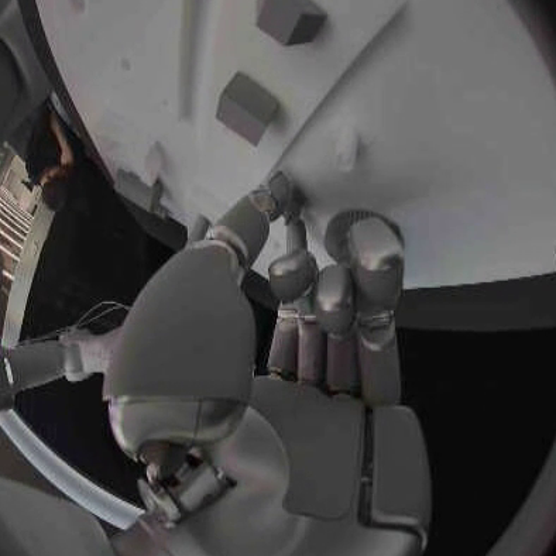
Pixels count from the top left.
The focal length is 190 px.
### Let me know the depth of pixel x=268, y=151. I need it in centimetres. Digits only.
10

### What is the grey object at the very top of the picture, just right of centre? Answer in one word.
Block

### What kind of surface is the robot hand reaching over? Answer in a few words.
A pale, smooth tabletop

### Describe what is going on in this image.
A grey robot hand with jointed fingers reaches over a pale work surface, with its fingers curled near a round, ridged object. Two grey blocks lie further away, and part of a person can be seen at the left edge. The view is dim, washed out and curved like that of a wide-angle lens.

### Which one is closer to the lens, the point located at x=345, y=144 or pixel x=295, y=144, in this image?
point located at x=345, y=144

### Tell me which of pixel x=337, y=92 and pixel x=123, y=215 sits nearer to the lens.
pixel x=337, y=92

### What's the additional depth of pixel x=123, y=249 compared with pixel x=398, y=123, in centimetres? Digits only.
91

